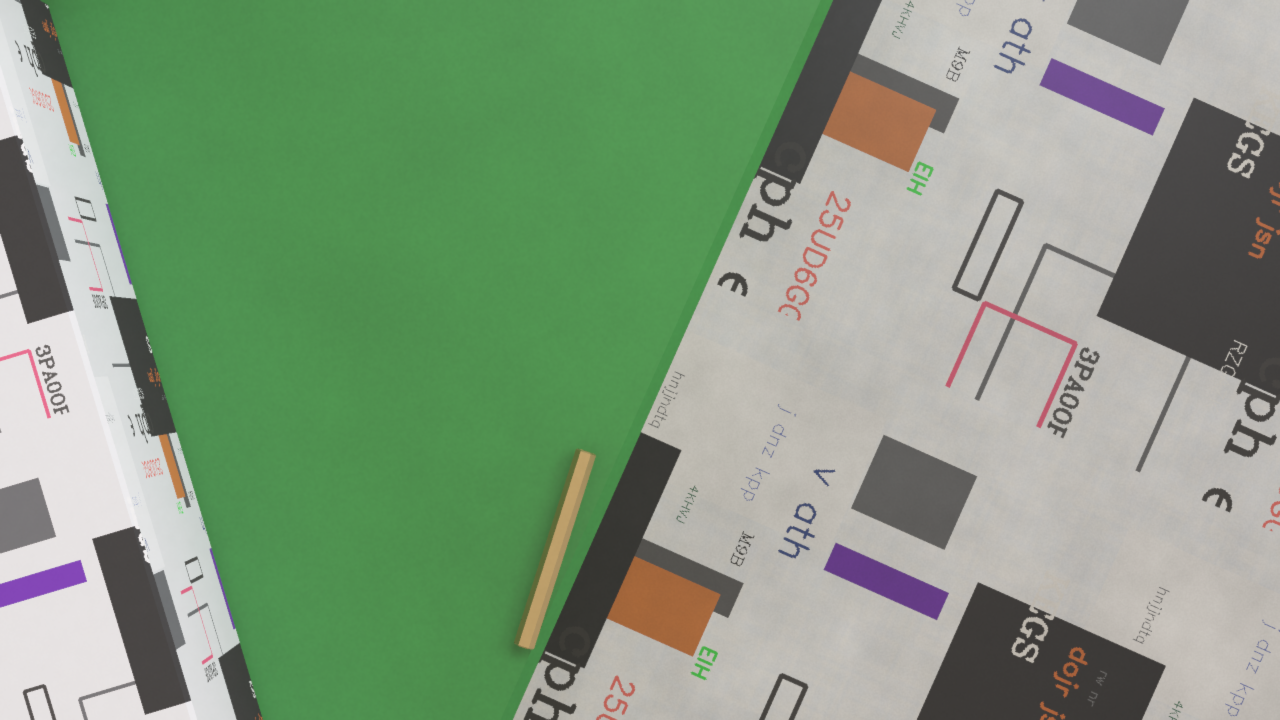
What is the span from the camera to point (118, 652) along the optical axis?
411 mm

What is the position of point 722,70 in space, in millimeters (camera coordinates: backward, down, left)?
(-468, -50, -14)

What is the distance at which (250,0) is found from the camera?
468 mm

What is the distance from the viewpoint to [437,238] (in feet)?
1.535

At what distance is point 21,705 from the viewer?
0.411m

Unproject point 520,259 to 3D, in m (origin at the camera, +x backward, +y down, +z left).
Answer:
(-0.468, -0.017, 0.021)

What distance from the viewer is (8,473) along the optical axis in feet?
1.347

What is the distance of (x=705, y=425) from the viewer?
1186 millimetres

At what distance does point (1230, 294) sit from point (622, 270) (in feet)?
2.508

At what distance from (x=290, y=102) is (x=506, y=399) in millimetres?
63

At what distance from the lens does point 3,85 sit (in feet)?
1.348

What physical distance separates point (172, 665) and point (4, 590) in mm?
28

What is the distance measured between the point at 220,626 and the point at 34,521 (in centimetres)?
5.2

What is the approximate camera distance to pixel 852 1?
1186mm

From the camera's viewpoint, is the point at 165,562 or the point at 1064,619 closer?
the point at 165,562

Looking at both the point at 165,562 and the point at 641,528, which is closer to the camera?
the point at 165,562

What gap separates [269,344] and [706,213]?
3.09 inches

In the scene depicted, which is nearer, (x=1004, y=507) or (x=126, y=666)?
(x=126, y=666)

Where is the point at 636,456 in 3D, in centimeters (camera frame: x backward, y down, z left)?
(-118.6, 4.2, 0.2)

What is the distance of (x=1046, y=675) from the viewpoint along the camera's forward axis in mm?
1187

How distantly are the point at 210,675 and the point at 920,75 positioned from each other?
79.7 centimetres
